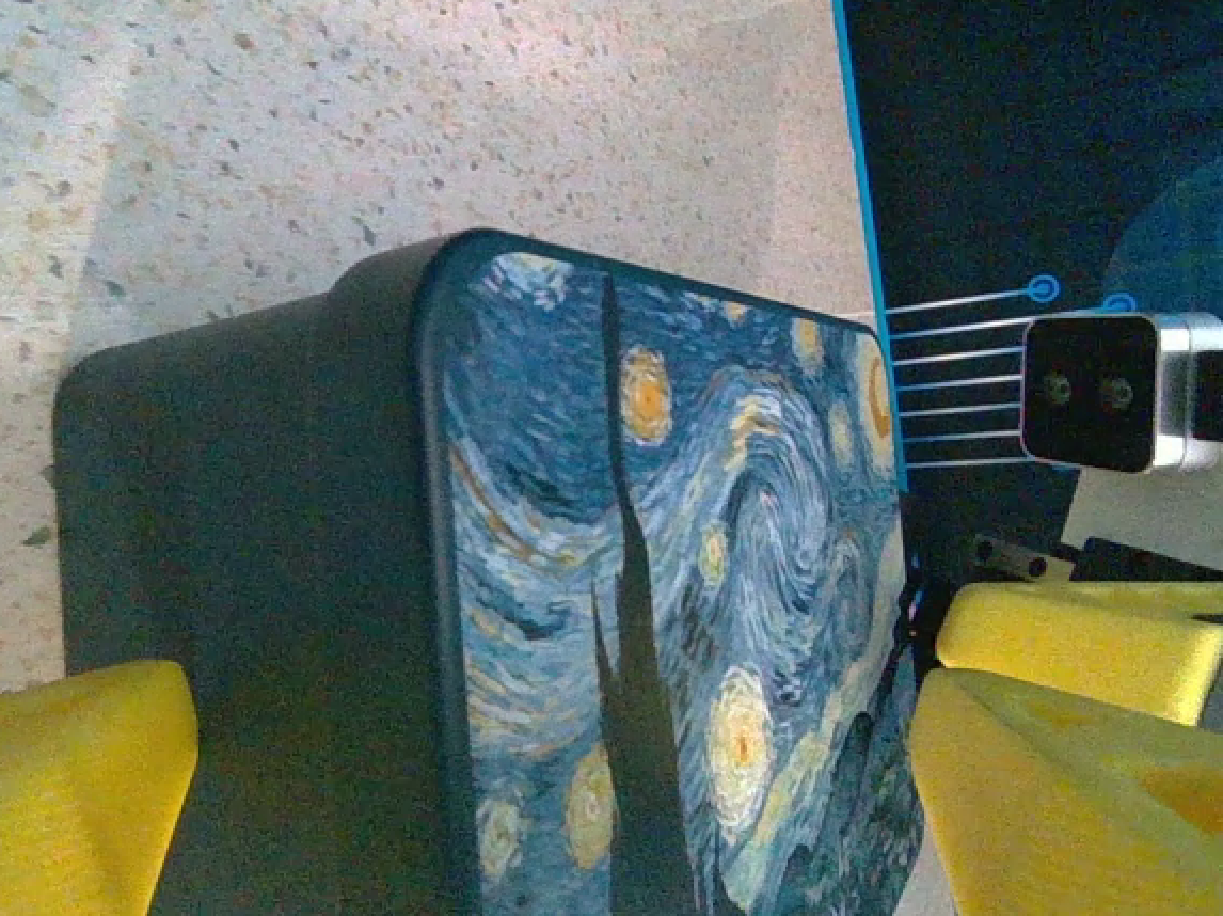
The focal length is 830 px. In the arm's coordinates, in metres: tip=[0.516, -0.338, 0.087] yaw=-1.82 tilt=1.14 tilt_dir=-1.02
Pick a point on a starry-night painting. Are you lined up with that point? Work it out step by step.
Starry-night painting: at (679, 569)
Where the gripper would land if it went straight down: (551, 707)
Gap right in the picture ≈ 0.022 m
Gap up in the picture ≈ 0.016 m
Picture right, in the arm's axes = (cos(yaw), sin(yaw)) = (cos(-1.82), sin(-1.82)) = (-0.247, -0.969)
Picture up, in the arm's axes = (-sin(yaw), cos(yaw)) = (0.969, -0.247)
Move = gap right · picture right + gap up · picture up = 0.022 · (-0.247, -0.969) + 0.016 · (0.969, -0.247) = (0.010, -0.025) m
Goal = tip + move = (0.516, -0.338) + (0.010, -0.025) = (0.526, -0.363) m
Length of the move = √(0.010² + (-0.025)²) = 0.027 m
Lined up (within 0.02 m)? 0.027 ≥ 0.02, so no
